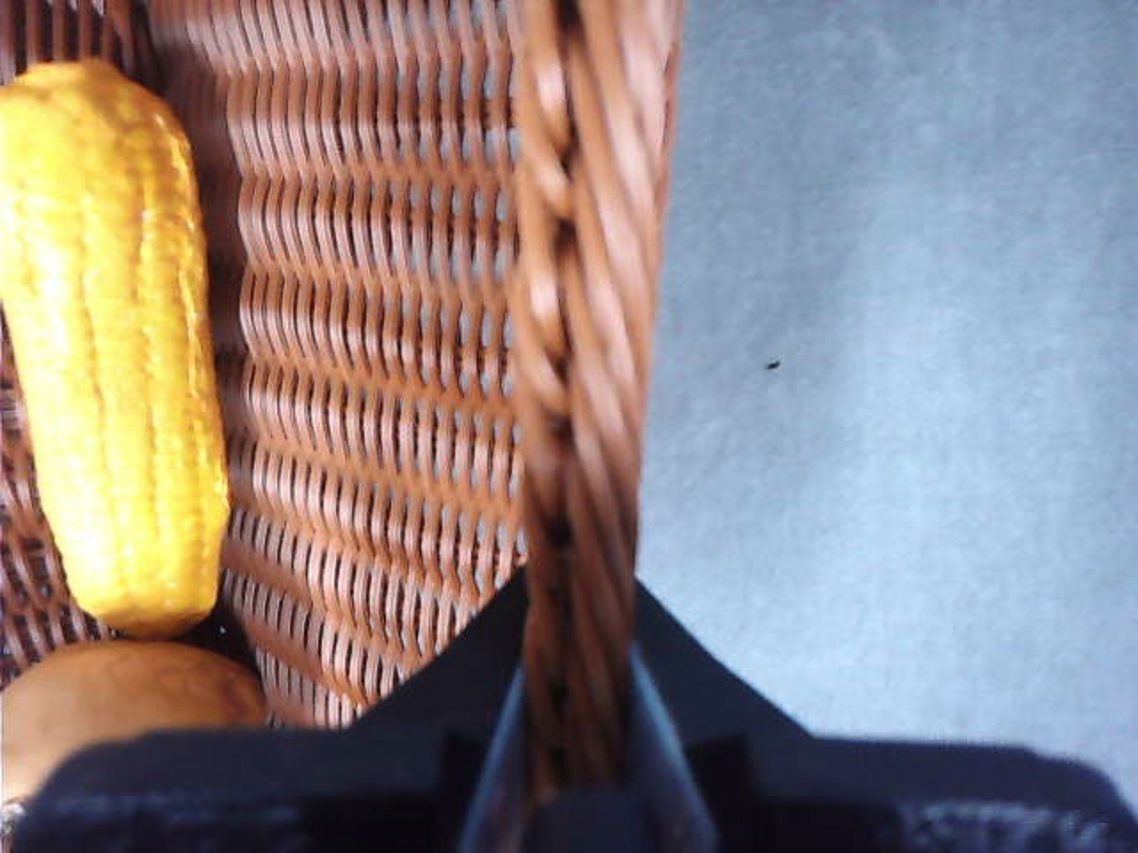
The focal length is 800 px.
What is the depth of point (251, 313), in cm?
19.6
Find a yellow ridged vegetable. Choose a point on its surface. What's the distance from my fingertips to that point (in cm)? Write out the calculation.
Where the fingertips would meet: pixel (589, 616), depth ≈ 12.3 cm
Yellow ridged vegetable: pixel (100, 217), depth ≈ 17.4 cm
Forward = object depth − fingertip depth = 17.4 − 12.3 = 5.1 cm
Right of the fingertips ≈ -10.5 cm
Down from the fingertips ≈ -7.4 cm
Total distance = √(forward² + right² + down²) = √(5.1² + (-10.5)² + (-7.4)²) = 13.8 cm
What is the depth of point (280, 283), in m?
0.19
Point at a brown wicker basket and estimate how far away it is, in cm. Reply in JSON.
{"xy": [432, 176], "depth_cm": 16.4}
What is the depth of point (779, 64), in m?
0.31
